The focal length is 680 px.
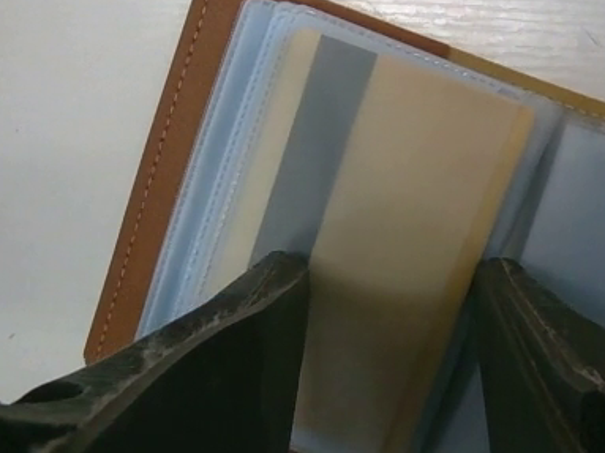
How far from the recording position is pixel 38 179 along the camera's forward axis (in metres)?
0.181

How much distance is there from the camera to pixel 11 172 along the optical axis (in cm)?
18.3

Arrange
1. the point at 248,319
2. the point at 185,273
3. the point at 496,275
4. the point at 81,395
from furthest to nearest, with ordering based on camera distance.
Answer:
the point at 185,273 → the point at 496,275 → the point at 248,319 → the point at 81,395

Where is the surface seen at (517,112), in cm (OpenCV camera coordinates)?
(4.5, -2.4, 13.7)

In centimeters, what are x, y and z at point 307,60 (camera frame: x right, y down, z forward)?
(0.1, -3.6, 14.9)

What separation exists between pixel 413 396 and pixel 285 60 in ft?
0.261

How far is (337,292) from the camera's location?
153 millimetres

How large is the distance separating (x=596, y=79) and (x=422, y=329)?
0.067 meters

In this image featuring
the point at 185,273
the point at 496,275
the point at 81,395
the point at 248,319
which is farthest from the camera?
the point at 185,273

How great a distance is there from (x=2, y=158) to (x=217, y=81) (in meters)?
0.061

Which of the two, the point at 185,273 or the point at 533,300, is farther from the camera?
the point at 185,273

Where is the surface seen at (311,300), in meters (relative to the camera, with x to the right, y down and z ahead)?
(0.003, 0.017, 0.156)

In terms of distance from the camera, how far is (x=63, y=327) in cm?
18.5

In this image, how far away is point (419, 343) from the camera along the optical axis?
0.149 m

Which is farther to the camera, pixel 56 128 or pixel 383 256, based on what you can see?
pixel 56 128

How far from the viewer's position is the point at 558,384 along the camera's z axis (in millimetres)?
80

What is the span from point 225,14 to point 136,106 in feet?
0.104

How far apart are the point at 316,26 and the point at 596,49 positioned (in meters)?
0.062

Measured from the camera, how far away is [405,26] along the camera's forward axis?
0.152 meters

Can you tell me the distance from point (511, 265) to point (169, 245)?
0.273 feet

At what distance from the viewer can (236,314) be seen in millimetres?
108

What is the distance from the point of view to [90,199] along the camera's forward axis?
178mm

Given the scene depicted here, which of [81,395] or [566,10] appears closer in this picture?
[81,395]
